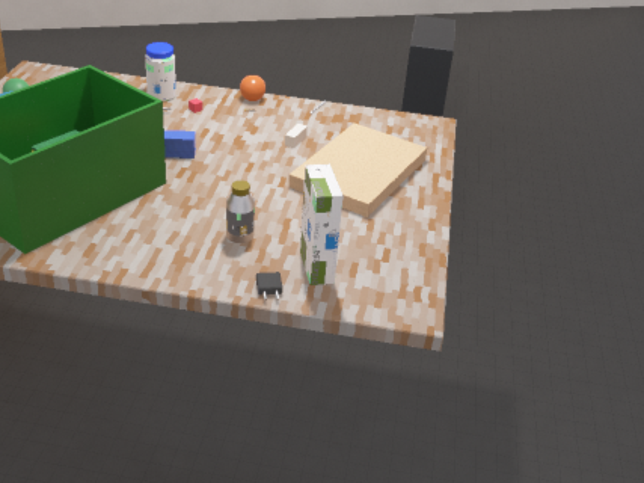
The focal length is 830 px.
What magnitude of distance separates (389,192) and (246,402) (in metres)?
0.947

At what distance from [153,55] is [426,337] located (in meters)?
0.874

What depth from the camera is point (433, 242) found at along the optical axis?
143.6cm

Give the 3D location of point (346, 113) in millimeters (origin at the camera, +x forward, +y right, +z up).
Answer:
(1797, 53, 278)

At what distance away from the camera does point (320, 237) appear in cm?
126.5

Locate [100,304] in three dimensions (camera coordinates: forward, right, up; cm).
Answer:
(253.2, -67.5, -19.0)

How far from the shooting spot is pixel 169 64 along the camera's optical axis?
173.8 cm

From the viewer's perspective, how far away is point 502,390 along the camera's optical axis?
7.737 ft

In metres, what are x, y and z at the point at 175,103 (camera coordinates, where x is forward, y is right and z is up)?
(1.784, -0.317, 0.299)

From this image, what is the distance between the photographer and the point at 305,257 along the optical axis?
1.342m

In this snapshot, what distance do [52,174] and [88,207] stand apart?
0.110 metres

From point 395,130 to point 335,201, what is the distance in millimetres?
567

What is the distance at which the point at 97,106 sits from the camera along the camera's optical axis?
61.12 inches

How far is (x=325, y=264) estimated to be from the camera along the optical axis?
1299mm

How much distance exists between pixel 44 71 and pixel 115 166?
59.5 centimetres

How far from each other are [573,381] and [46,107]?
166.1 centimetres

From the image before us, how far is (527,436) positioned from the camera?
2227 millimetres

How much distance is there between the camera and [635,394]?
237.9 centimetres
